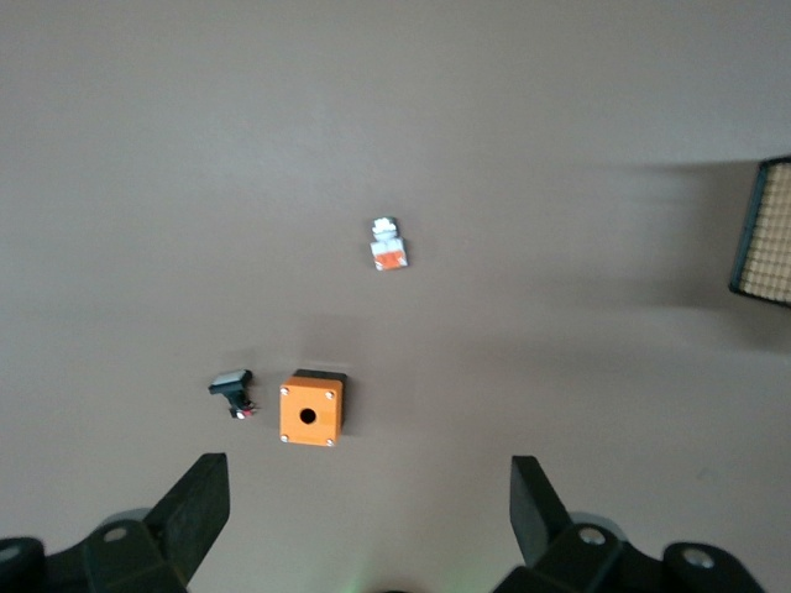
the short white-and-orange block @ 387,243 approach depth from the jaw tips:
43 cm
